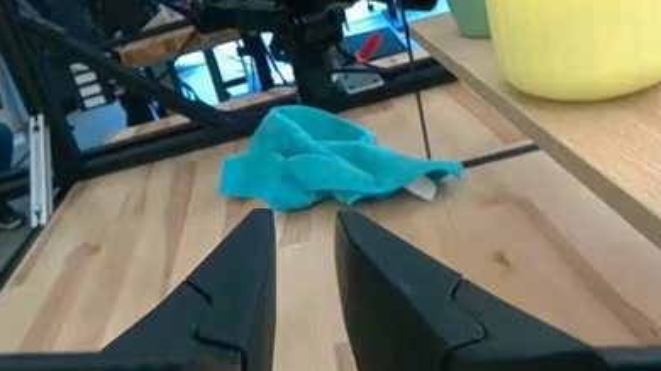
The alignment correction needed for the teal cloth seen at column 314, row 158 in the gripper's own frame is 3.6 centimetres to the right and 14.7 centimetres down.
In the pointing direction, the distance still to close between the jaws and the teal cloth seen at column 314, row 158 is 39.3 centimetres.
